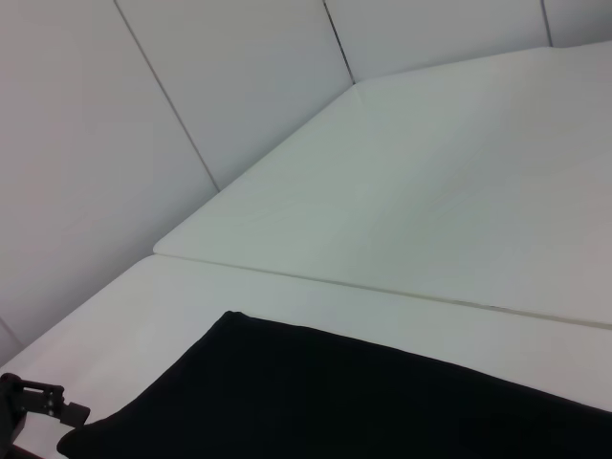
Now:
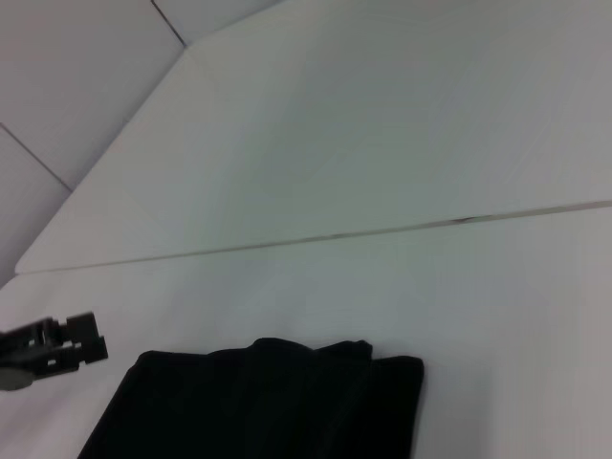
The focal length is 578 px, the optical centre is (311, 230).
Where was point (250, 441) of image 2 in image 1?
out of view
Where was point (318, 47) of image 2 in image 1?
[497, 113]
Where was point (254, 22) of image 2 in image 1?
[429, 74]
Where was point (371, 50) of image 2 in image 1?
[557, 128]
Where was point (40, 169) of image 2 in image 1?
[198, 164]
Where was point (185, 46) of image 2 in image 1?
[353, 82]
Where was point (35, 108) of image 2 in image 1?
[210, 109]
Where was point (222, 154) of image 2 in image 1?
[376, 193]
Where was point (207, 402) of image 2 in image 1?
[330, 437]
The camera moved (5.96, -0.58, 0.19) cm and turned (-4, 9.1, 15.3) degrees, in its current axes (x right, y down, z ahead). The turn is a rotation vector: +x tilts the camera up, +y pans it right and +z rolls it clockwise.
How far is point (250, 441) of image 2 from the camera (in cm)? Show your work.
In image 1: out of view, so can't triangulate
Estimated depth ≈ 38.5 cm
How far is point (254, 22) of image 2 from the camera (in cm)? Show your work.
In image 1: (429, 74)
Lens distortion: small
Without the rotation = (429, 74) rotated by (4, -9.1, -15.3) degrees = (287, 19)
Disparity in x = 287 - 254 = 33 px
Pixels from centre = 287 - 311 = -24 px
Depth = (focal length × move right - pixels from centre × move ahead) / disparity = (578 × 5.96 - (-24) × 0.19) / 33 = (3444.88 - (-4.56)) / 33 = 3449.44 / 33 = 104.5 cm
